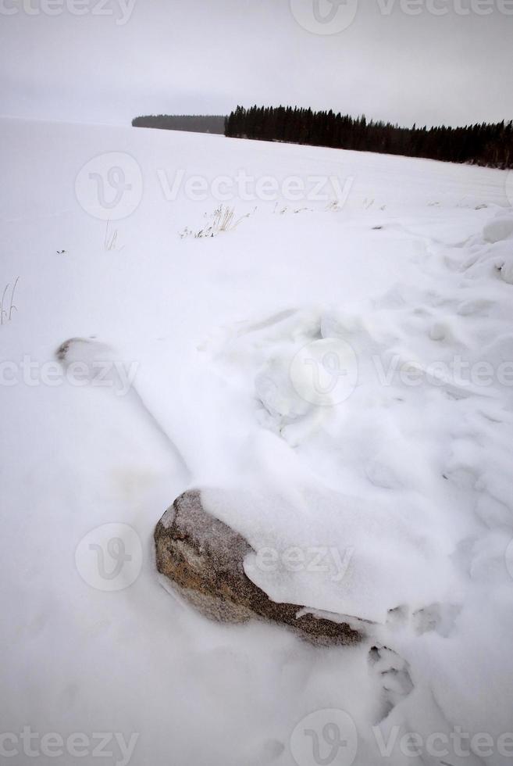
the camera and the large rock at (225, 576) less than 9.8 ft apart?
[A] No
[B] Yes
B
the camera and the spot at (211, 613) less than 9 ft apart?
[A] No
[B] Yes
B
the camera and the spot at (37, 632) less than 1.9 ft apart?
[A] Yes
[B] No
B
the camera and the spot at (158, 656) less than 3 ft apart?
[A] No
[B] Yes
A
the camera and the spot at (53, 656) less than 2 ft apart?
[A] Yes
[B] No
B
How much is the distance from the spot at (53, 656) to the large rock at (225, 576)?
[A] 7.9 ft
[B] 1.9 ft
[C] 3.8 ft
B
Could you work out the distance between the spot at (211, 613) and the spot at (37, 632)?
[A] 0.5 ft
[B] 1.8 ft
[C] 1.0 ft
B
